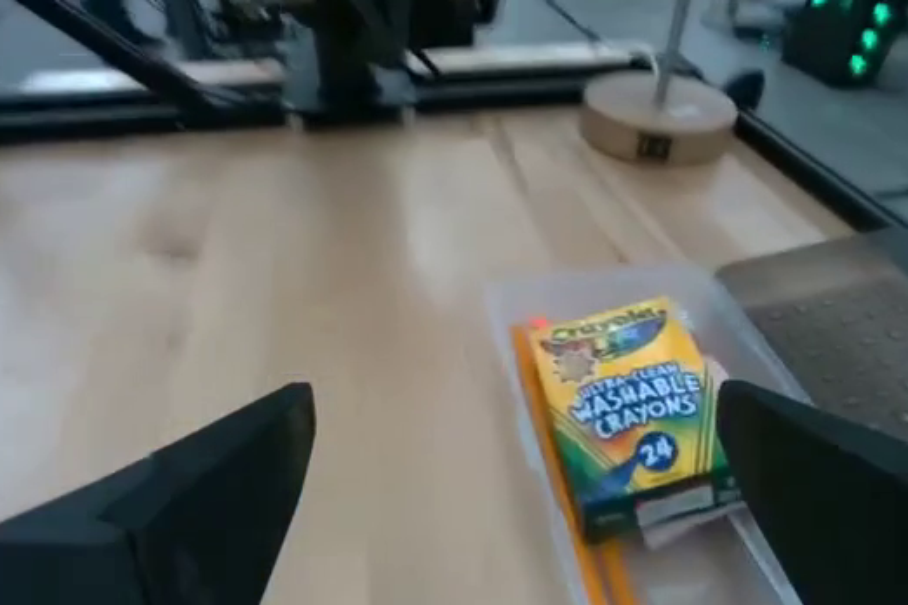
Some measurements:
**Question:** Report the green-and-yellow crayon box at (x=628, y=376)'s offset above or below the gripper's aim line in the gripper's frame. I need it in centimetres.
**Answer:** Down 5.6 centimetres

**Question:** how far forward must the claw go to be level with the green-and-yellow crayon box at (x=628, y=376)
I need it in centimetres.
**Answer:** Around 12.6 centimetres

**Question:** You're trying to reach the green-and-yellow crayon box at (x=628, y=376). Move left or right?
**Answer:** Right

